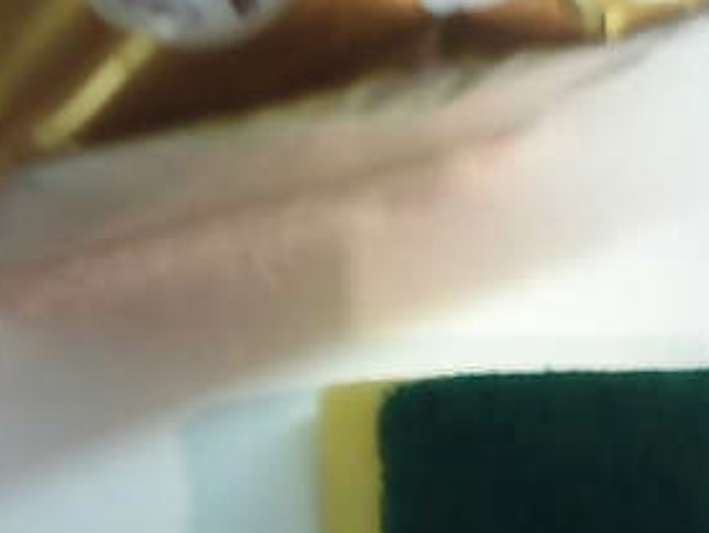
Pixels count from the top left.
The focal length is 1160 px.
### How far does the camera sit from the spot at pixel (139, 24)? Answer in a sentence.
The depth is 0.113 metres.

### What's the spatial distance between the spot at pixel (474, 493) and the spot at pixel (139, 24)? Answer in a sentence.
It's about 0.078 metres.

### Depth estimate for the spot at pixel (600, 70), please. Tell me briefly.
Depth: 0.168 metres.

